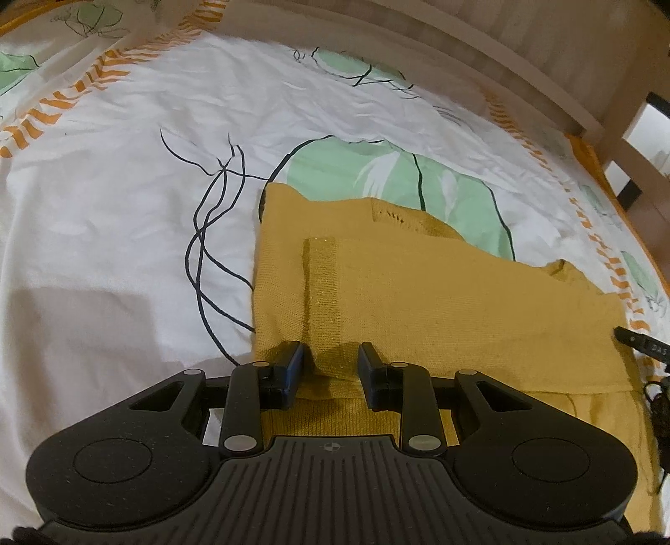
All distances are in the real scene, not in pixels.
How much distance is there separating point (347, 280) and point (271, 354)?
5.8cm

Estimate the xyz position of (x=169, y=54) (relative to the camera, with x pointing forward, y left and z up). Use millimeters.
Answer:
(349, 256, 359)

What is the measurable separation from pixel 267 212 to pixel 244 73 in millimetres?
308

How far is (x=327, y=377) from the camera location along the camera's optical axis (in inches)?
5.40

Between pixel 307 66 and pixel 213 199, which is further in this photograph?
pixel 307 66

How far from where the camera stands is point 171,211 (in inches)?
6.79

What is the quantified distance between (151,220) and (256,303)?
0.09 metres

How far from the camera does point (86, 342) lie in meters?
0.11

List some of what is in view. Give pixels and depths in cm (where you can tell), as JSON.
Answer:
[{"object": "white bedsheet", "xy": [125, 189], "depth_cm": 16.9}, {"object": "mustard-yellow knitted garment", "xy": [419, 294], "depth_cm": 17.9}, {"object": "ribbed band", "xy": [323, 285]}]

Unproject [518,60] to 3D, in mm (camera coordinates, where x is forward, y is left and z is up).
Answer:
(698, -620, 727)

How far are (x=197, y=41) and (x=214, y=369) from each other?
60.3 centimetres

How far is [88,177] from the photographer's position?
16.3 centimetres

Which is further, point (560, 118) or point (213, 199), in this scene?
point (560, 118)

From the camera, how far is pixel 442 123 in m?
0.42

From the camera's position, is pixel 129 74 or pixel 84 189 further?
pixel 129 74

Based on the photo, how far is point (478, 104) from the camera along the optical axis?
659 millimetres

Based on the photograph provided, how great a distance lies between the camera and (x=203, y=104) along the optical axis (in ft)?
0.90

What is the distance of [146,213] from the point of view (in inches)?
6.44
